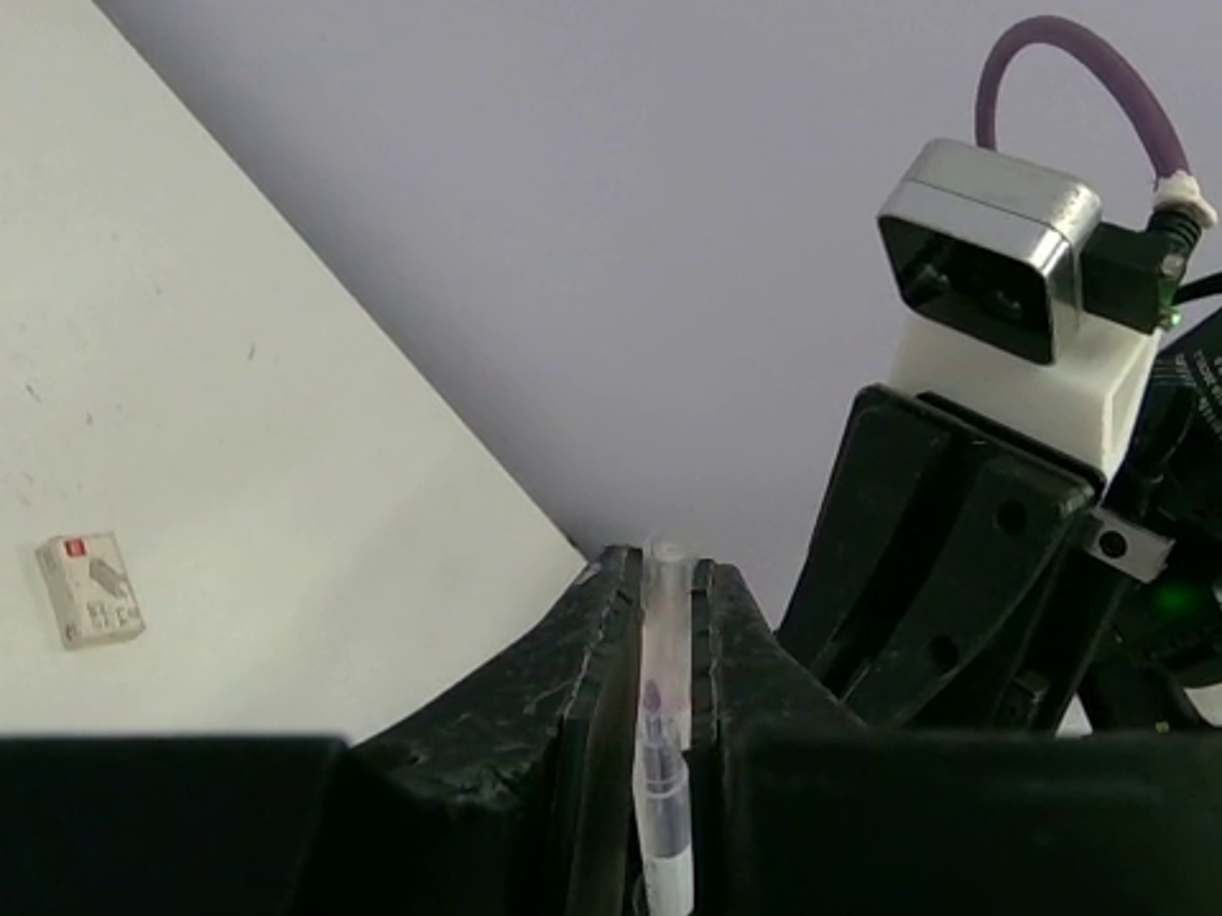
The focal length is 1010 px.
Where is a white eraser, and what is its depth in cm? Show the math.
Position in the image: (85, 572)
Endpoints: (74, 537), (106, 642)
Apparent size = √((106 − 74)² + (642 − 537)²) = 110 px
True size ≈ 5.4 cm
Distance from the camera = focal length × true size ÷ apparent size = 1010 × 5.4 ÷ 110 = 49.6 cm
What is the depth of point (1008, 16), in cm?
61.9
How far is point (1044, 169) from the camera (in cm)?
20.8
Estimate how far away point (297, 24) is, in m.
0.718
